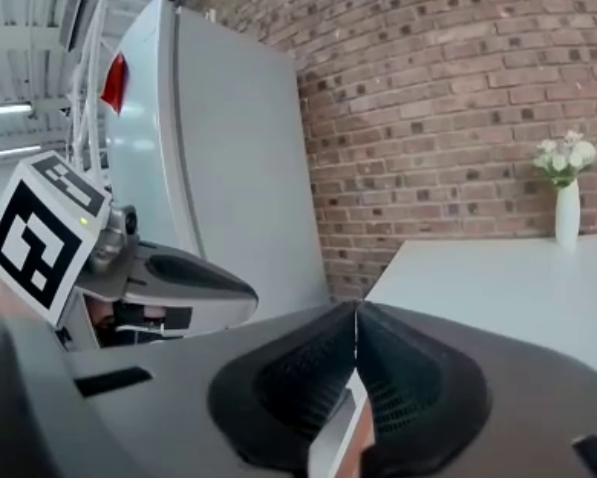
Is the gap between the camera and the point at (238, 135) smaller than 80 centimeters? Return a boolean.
true

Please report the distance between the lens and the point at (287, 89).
57.2 centimeters

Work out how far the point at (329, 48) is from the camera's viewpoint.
54.2 centimeters

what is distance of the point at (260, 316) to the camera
54.1 centimeters

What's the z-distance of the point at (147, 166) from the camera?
37.5 centimeters

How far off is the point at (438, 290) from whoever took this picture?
37.7 centimeters

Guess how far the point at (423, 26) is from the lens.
37.1 centimeters

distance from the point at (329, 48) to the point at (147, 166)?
57.4 centimeters

